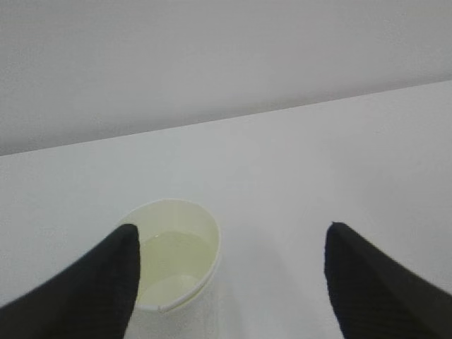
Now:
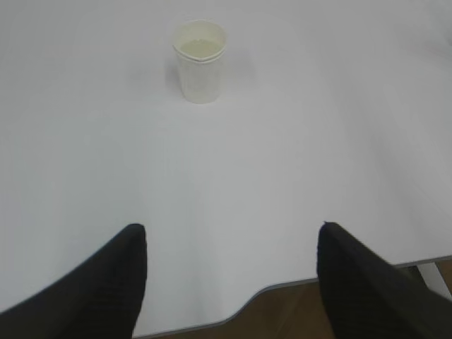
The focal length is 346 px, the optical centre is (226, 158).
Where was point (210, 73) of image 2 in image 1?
[191, 322]
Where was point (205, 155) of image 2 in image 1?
out of view
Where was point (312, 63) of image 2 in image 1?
[382, 231]
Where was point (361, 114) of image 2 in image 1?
out of view
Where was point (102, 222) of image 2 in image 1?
out of view
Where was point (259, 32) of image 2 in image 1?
[273, 186]
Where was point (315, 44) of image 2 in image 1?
[370, 194]
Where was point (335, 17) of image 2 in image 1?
[381, 147]
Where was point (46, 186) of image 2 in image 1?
out of view
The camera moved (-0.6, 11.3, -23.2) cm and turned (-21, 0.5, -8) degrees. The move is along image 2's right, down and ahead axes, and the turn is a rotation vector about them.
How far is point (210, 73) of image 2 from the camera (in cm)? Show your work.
In image 1: (191, 322)
Lens distortion: small
Without the rotation = (191, 322) rotated by (21, -0.5, 8) degrees = (179, 179)
Shift in y = 179 - 73 = 106 px
Pixels from centre = 179 - 158 = 21 px
Depth = (focal length * move down - pixels from centre * move ahead) / shift = (346 * 11.3 - 21 * (-23.2)) / 106 = (3909.8 - (-487.2)) / 106 = 4397 / 106 = 41.5 cm
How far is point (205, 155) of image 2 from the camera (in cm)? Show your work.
In image 1: out of view, so can't triangulate
Depth by eye ≈ 42.1 cm
